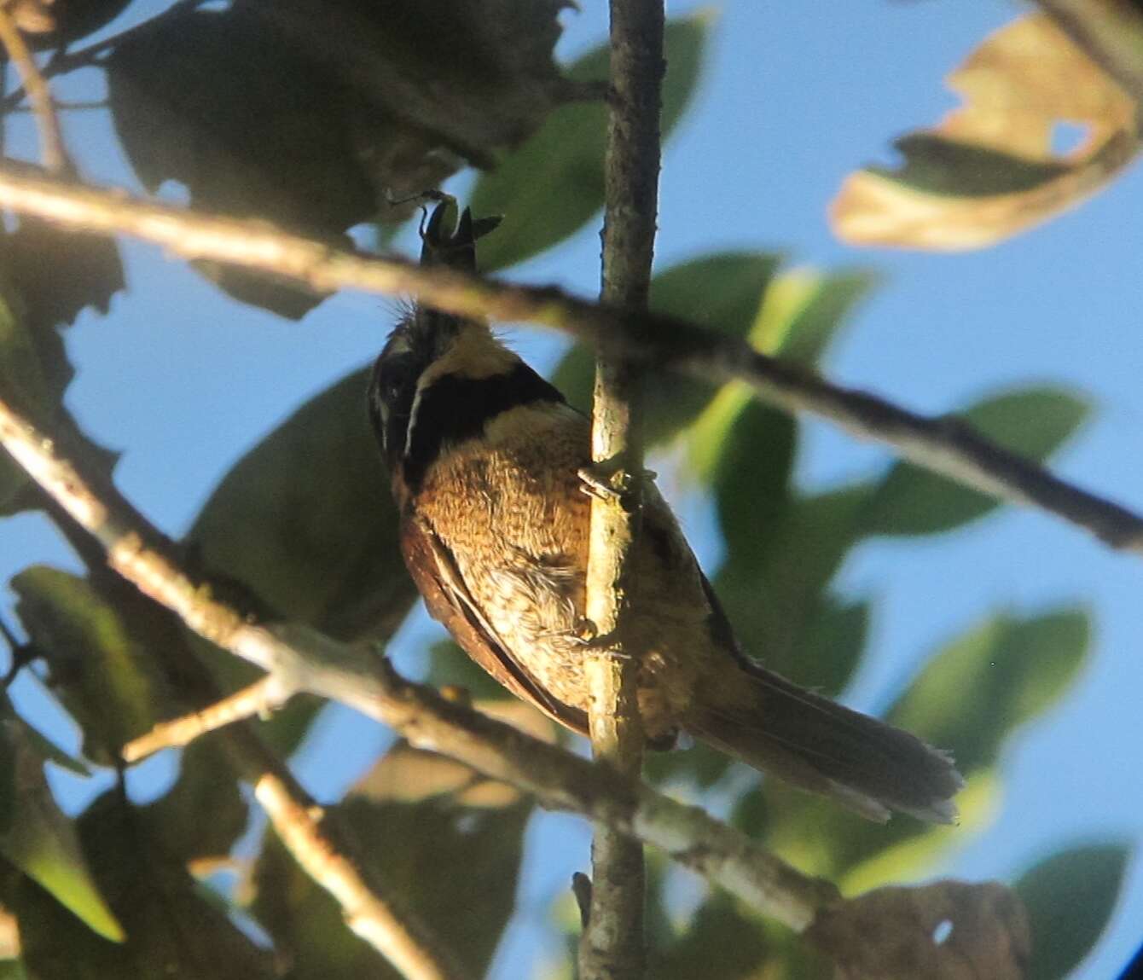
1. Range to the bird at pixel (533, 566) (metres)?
Its depth is about 0.434 m.
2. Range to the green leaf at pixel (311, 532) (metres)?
Its depth is about 0.454 m.
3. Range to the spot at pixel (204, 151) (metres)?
Its depth is about 0.409 m.
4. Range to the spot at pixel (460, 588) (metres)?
Its depth is about 0.443 m.
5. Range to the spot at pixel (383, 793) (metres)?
Its depth is about 0.431 m.
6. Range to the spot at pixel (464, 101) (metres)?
Its depth is about 0.416 m.
